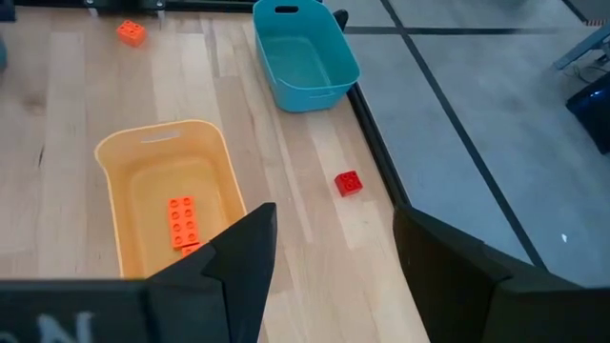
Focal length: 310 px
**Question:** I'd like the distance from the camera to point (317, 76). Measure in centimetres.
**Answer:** 60.3

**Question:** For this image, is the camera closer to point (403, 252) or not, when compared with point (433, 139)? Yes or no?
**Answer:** yes

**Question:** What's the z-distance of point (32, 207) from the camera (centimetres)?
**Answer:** 37.6

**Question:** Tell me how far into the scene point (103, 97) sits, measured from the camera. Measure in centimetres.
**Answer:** 46.7

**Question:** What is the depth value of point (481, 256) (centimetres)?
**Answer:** 6.8

